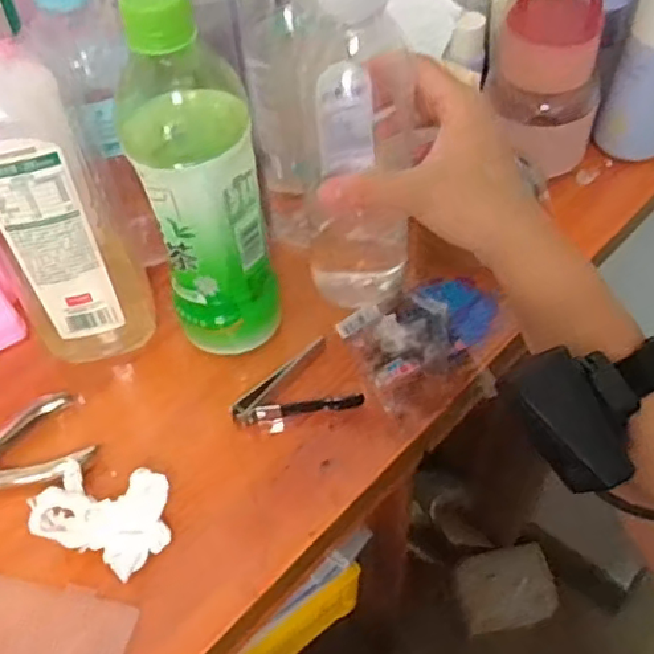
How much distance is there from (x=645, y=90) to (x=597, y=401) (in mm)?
270

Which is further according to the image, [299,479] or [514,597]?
[514,597]

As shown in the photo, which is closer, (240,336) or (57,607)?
(57,607)

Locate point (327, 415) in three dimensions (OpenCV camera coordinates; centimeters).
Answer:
(0.0, 5.5, 45.2)

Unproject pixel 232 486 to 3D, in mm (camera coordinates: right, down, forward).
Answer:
(-55, 94, 425)

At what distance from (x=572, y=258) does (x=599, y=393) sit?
7.5cm

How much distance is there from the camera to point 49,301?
0.437 metres

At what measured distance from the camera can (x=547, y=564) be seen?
1.001m

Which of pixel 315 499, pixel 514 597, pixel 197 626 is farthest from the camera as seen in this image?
pixel 514 597

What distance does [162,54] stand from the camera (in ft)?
1.157

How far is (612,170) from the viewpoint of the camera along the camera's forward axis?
557 millimetres

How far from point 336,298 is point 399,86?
145mm

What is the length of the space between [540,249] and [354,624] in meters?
0.759

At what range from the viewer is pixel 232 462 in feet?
1.436

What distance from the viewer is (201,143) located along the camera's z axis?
16.36 inches

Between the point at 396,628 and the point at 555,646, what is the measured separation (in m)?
0.213

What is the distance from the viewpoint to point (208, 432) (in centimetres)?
45.5

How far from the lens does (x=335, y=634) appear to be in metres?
0.992

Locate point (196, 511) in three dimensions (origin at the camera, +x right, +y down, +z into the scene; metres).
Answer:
(-0.074, 0.105, 0.412)

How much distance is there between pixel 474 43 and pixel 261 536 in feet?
1.200

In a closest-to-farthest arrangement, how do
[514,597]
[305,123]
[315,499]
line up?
[315,499], [305,123], [514,597]

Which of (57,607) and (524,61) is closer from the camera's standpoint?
(57,607)

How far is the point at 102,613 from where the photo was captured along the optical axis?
368mm
